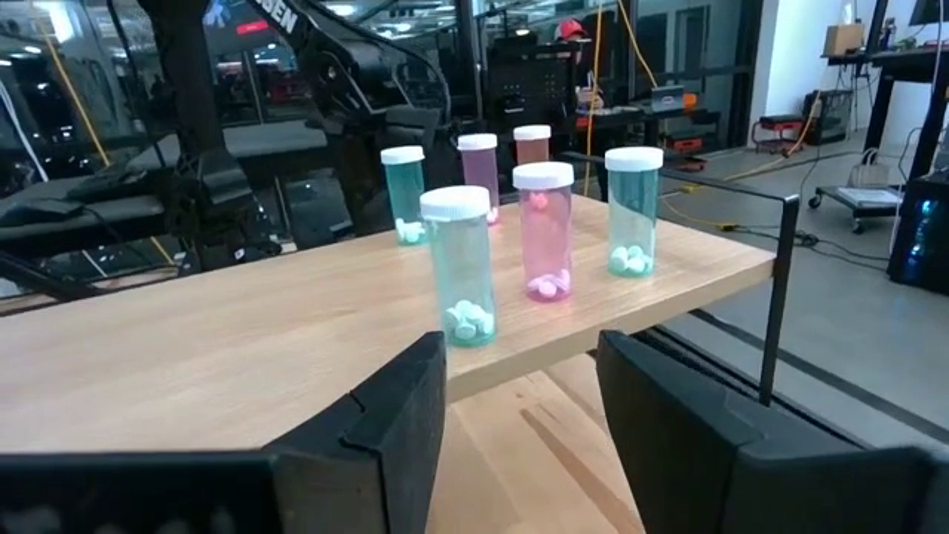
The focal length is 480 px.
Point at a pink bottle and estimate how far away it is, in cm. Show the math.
Location: (541, 178)
Opposite edges: (543, 162), (543, 301)
Span in the image = 301 - 162 = 139 px
Physical span ≈ 6.5 cm
Depth = focal length × physical span / span in the image = 480 × 6.5 / 139 = 22.4 cm
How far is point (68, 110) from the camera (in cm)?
275.9
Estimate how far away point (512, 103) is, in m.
2.287
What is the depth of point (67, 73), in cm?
273.2
